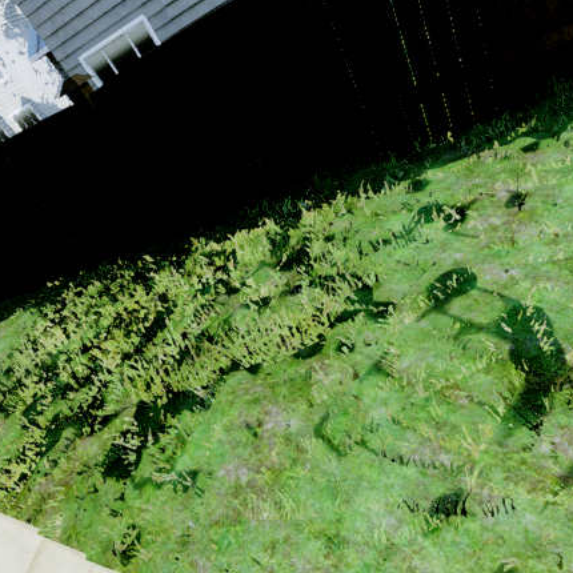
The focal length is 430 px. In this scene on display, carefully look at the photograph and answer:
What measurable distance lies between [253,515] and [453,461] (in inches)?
44.4

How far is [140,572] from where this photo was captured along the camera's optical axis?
248 centimetres

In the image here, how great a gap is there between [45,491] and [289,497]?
7.13 ft

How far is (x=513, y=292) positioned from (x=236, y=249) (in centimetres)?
280

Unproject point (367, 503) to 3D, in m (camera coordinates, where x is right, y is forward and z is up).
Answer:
(0.40, 2.21, -1.09)

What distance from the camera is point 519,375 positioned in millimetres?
2340

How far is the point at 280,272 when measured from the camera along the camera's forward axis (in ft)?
13.4

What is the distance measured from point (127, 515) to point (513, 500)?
2.29m

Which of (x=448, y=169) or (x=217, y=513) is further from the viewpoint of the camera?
(x=448, y=169)

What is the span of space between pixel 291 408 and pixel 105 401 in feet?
6.40

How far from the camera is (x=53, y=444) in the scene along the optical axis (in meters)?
3.72

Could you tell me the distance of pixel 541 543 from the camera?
71.0 inches

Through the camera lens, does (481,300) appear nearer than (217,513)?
No

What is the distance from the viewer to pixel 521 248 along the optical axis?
117 inches

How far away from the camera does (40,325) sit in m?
5.57

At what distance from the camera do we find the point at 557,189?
3.21m

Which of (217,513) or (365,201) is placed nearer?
(217,513)

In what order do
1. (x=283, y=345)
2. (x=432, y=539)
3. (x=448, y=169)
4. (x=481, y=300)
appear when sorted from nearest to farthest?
1. (x=432, y=539)
2. (x=481, y=300)
3. (x=283, y=345)
4. (x=448, y=169)

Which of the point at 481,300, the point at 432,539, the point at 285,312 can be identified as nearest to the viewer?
the point at 432,539

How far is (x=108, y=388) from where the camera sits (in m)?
3.97

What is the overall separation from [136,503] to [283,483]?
3.48 feet

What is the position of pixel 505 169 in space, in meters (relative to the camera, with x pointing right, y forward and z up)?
(1.84, 3.66, 0.99)

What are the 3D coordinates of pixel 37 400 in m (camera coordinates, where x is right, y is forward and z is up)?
(-2.60, 4.39, -1.19)
